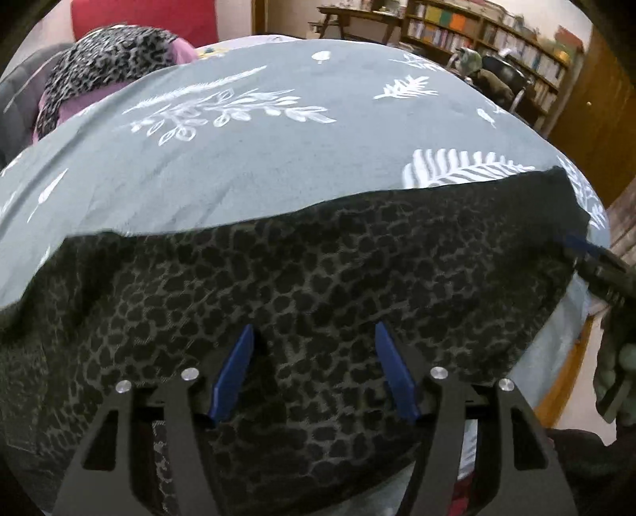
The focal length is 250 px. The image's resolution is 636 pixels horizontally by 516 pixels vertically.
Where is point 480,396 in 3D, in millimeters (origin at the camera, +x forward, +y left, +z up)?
(64, -60, -49)

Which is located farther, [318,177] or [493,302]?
[318,177]

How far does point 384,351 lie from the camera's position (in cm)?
10.1

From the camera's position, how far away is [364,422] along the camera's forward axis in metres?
0.10

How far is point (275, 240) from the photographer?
0.14 metres

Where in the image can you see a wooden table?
(361,12)

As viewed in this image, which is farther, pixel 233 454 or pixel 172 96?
pixel 172 96

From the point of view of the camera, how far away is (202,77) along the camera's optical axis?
359 mm

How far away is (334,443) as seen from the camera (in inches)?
3.80

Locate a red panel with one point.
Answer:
[143, 20]

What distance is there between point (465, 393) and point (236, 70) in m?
0.59

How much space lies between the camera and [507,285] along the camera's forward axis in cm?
14.5

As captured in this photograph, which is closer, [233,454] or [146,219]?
[233,454]

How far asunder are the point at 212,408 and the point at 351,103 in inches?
15.50

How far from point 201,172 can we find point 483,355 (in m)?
0.28

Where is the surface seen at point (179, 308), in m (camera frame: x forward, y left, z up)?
(0.126, 0.080, -0.027)

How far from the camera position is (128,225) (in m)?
0.17

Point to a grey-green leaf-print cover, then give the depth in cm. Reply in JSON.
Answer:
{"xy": [247, 158], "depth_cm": 22.6}

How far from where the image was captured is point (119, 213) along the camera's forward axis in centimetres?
17.9

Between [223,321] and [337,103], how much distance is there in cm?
33.9
